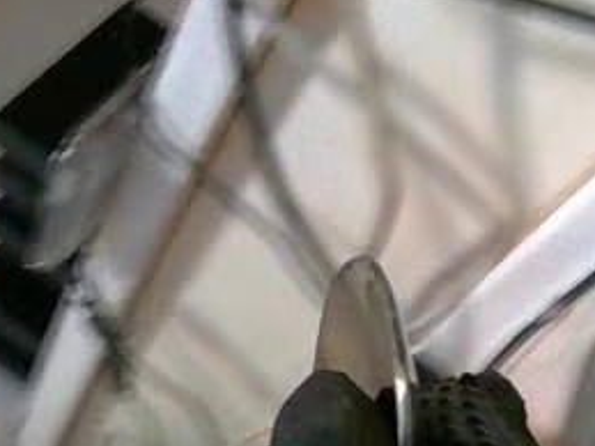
The spot at column 322, row 396 sits 0.086 m from the camera.
From the lens, the spot at column 152, row 198 is about 0.534 m away.
Depth-wise, of the spot at column 228, row 286 and the spot at column 430, row 433, the nearer is the spot at column 430, row 433.
Looking through the camera, the spot at column 458, row 196 is about 0.464 m away.
Of the pair the spot at column 251, row 198 and the spot at column 504, row 120, the one farther out is the spot at column 251, row 198.
